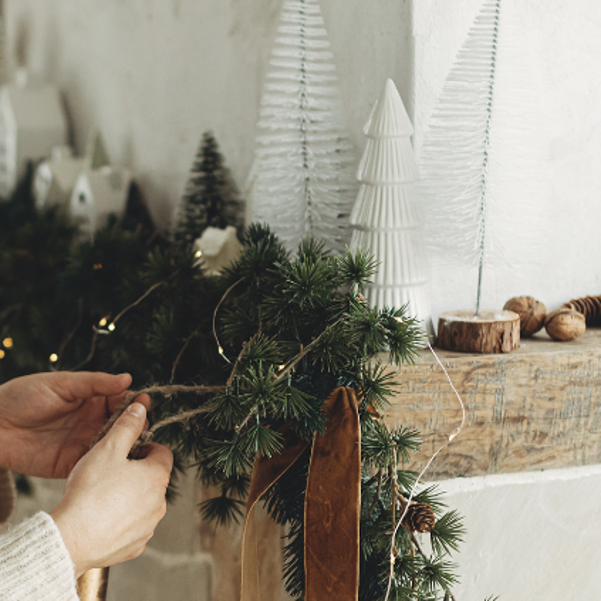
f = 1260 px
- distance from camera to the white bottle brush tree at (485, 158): 1.04 m.
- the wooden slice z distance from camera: 1.04 m.
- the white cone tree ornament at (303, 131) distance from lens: 1.14 m.
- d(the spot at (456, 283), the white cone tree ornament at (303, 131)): 0.20 m.
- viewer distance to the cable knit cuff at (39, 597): 0.95 m.
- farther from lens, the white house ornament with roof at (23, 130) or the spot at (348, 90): The white house ornament with roof at (23, 130).
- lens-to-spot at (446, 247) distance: 1.07 m.
